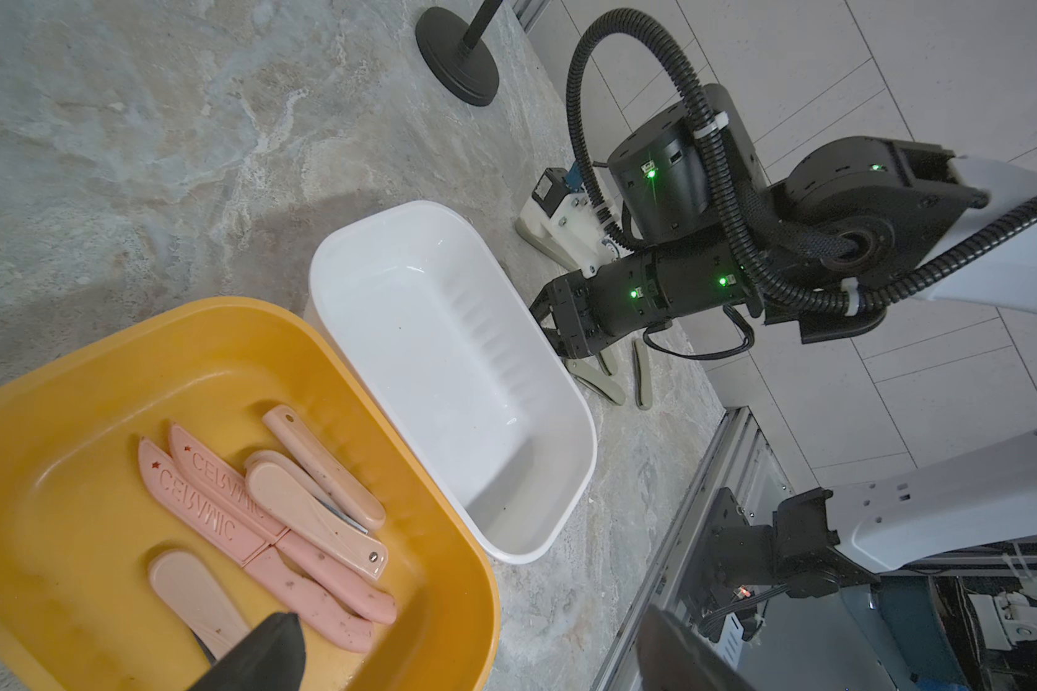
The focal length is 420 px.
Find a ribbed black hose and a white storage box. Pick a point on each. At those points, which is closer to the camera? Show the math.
Ribbed black hose: pixel (822, 303), depth ≈ 23.6 cm
White storage box: pixel (417, 308), depth ≈ 35.4 cm
Depths: 23.6 < 35.4
Closer to the camera: ribbed black hose
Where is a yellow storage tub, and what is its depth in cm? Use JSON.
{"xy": [38, 524], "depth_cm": 19.0}
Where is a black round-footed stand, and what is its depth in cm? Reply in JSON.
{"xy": [459, 57], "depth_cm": 48.1}
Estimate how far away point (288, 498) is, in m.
0.235
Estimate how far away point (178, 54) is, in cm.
30.0
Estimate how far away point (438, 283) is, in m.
0.371
